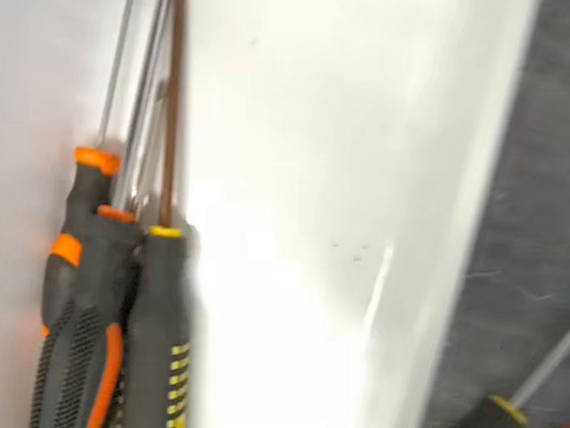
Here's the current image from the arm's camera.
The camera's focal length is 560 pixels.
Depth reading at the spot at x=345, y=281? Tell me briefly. 22.7 centimetres or so.
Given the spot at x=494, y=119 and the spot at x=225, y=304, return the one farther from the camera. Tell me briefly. That would be the spot at x=225, y=304.
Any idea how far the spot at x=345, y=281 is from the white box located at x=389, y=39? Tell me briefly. Just about 8.5 centimetres.
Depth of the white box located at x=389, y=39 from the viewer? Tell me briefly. Roughly 21.9 centimetres from the viewpoint.
